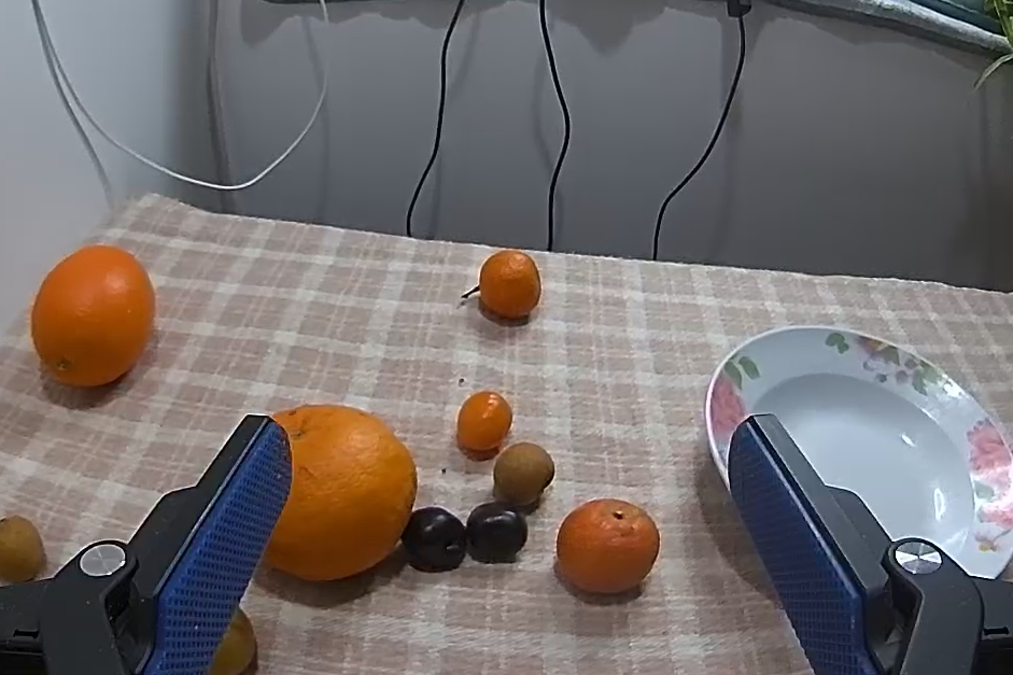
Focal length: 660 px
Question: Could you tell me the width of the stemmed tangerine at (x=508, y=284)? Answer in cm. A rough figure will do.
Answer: Width-wise, the stemmed tangerine at (x=508, y=284) comes in at 4 centimetres.

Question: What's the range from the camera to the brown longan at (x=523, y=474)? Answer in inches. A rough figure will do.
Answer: From the lens, the brown longan at (x=523, y=474) is about 10 inches away.

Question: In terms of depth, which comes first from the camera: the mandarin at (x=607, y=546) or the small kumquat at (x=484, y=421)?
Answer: Comparing how far the mandarin at (x=607, y=546) and the small kumquat at (x=484, y=421) are from the camera, the nearer is the mandarin.

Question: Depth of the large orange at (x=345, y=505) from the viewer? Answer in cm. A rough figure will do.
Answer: Looking through the camera, the large orange at (x=345, y=505) is about 20 centimetres away.

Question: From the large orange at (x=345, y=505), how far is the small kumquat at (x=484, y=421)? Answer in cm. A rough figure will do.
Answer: The large orange at (x=345, y=505) and the small kumquat at (x=484, y=421) are 9 centimetres apart.

